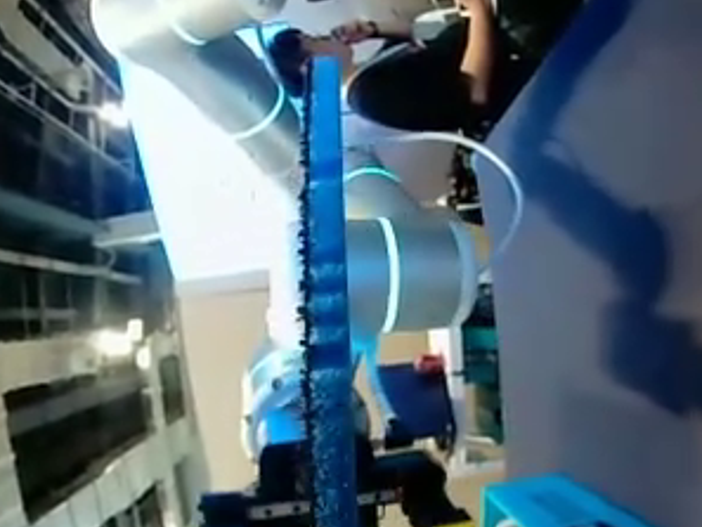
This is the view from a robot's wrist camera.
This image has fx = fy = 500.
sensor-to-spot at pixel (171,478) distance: 6.7 m
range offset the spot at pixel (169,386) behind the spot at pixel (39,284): 1.8 m
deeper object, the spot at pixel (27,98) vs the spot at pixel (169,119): the spot at pixel (27,98)
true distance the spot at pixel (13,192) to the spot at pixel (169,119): 4.1 m
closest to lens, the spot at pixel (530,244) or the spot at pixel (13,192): the spot at pixel (530,244)
